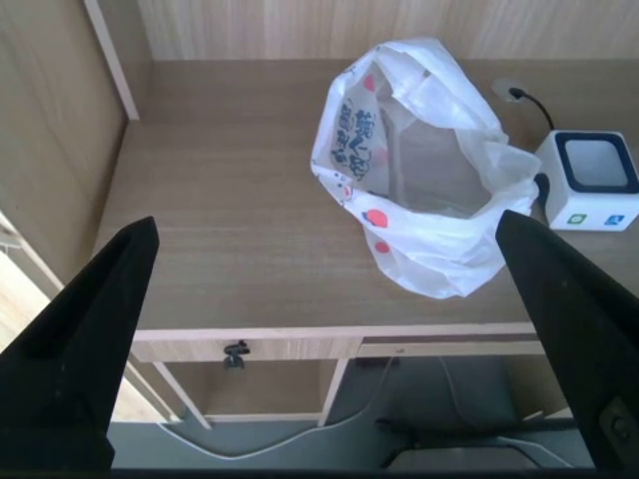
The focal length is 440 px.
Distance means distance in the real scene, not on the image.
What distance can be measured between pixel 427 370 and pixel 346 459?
31.6 cm

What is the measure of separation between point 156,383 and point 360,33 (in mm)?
730

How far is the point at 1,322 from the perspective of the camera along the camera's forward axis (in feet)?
1.72

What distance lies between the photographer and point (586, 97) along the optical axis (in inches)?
29.15

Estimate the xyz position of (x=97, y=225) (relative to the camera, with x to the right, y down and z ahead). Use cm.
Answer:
(-29.2, -1.8, 55.8)

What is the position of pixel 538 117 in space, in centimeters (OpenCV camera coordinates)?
(33.1, -18.5, 70.2)

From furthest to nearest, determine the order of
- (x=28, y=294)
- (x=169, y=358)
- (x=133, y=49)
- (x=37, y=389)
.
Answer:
(x=133, y=49)
(x=169, y=358)
(x=28, y=294)
(x=37, y=389)

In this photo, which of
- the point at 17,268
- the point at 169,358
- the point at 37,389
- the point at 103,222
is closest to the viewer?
the point at 37,389

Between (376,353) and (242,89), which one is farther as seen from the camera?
(242,89)

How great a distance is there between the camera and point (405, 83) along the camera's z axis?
0.58 meters

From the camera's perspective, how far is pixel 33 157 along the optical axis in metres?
0.42

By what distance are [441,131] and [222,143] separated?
0.31 metres

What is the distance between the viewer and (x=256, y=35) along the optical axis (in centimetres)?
69.7

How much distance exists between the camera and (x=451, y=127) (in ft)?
1.96

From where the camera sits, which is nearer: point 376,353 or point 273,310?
point 273,310

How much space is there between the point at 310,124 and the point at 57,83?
33.5 cm

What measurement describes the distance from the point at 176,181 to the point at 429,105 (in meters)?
0.34

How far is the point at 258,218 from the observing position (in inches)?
21.62

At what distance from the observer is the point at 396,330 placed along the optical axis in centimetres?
48.6

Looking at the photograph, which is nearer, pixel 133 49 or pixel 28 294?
pixel 28 294

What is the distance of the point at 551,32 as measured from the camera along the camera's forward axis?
74.6cm

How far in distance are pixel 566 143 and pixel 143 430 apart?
41.58 inches

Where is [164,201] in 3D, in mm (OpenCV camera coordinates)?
(-199, -48, 552)
